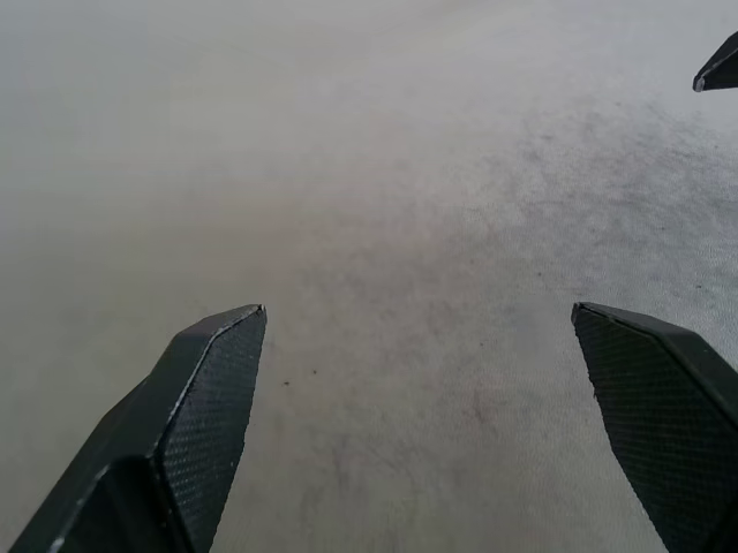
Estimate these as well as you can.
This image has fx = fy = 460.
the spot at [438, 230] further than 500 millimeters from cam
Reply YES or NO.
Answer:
NO
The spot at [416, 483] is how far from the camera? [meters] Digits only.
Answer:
0.117
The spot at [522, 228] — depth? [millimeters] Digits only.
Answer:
191
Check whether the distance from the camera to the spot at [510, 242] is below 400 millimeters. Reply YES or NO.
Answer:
YES
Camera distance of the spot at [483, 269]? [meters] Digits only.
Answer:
0.175
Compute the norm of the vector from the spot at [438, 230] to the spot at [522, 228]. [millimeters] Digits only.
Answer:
36
